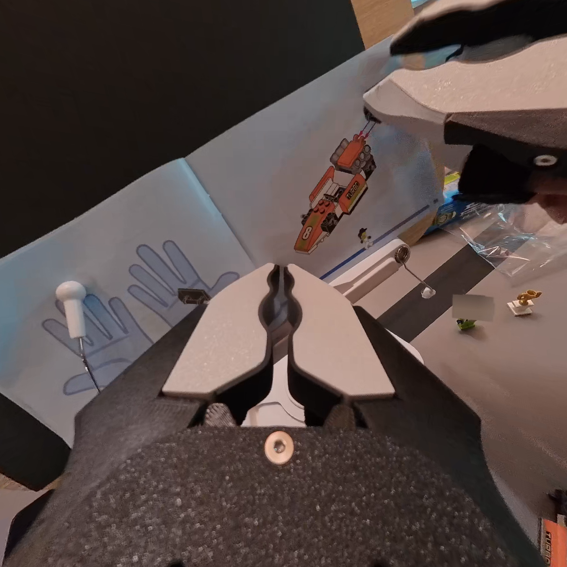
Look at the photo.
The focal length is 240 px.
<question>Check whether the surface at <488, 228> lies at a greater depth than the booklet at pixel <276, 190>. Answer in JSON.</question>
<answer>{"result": true}</answer>
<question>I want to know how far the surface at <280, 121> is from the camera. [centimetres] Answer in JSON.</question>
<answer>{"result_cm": 12.4}</answer>
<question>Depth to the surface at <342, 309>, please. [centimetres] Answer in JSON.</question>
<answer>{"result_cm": 9.4}</answer>
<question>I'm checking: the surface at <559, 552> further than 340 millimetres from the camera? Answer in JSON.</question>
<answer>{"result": false}</answer>
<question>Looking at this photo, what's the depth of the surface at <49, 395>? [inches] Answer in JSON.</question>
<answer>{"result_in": 4.7}</answer>
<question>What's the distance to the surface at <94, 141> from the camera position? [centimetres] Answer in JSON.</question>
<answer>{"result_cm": 10.3}</answer>
